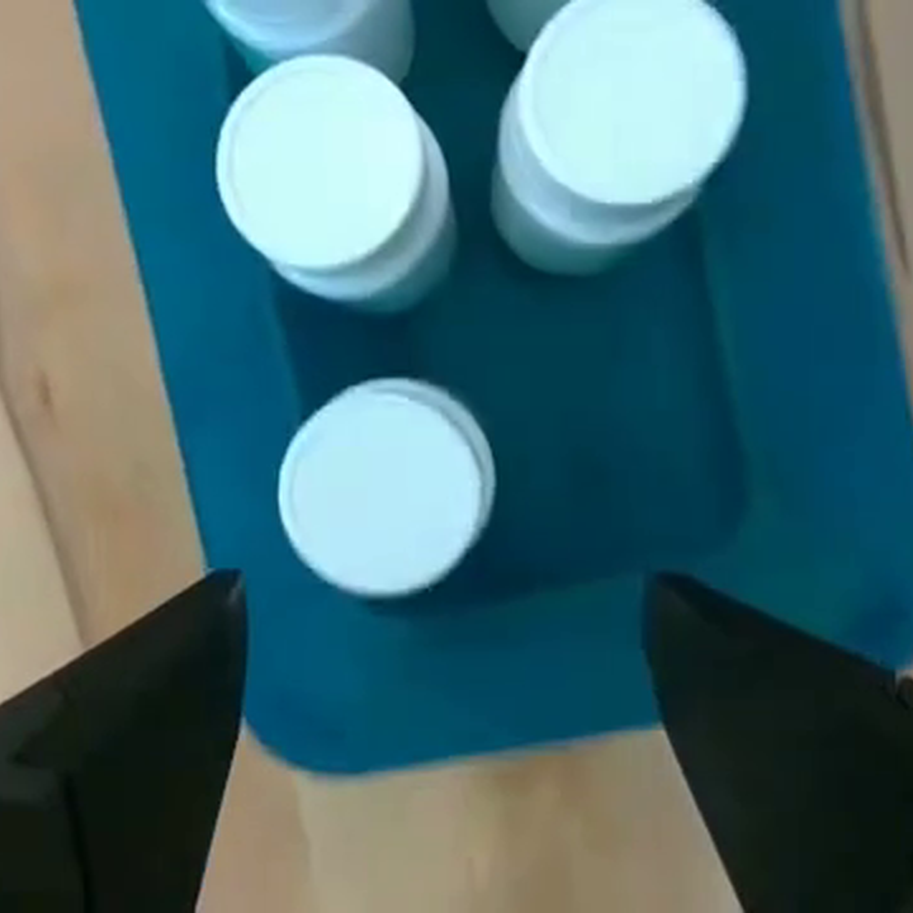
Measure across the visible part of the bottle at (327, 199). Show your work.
Actual span: about 3.4 cm
Endpoints: (266, 257), (418, 115)
Span in the image = sqrt((418 - 266)^2 + (257 - 115)^2) = 208 px
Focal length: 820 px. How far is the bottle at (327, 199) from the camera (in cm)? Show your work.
Depth = focal length * actual span / span in the image = 820 * 3.4 / 208 = 13.4 cm
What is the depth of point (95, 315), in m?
0.219
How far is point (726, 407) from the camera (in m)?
0.202
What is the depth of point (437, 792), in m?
0.221
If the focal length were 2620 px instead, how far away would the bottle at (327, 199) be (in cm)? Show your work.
Depth = focal length * actual span / span in the image = 2620 * 3.4 / 208 = 42.8 cm
